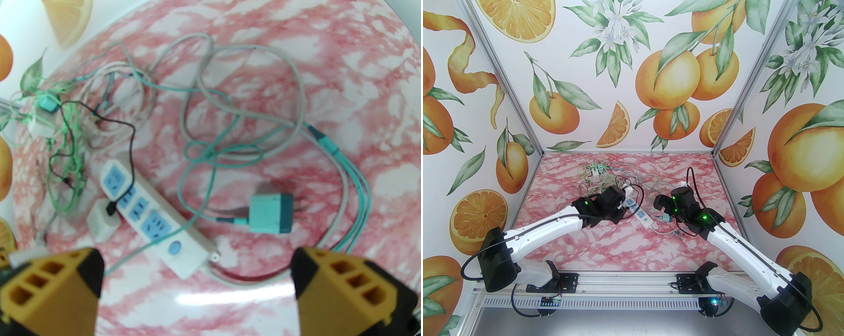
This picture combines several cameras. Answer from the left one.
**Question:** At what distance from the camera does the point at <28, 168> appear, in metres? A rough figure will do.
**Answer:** It's about 0.47 metres away.

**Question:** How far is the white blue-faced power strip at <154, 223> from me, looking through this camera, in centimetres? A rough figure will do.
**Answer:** Approximately 25 centimetres.

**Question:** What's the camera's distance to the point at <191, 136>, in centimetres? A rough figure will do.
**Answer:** Estimated at 28 centimetres.

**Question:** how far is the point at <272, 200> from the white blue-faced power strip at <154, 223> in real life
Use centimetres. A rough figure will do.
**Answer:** Around 14 centimetres.

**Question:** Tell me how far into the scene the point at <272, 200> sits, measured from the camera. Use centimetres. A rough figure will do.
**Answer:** Maybe 20 centimetres.

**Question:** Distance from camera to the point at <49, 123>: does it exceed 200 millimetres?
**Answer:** Yep.

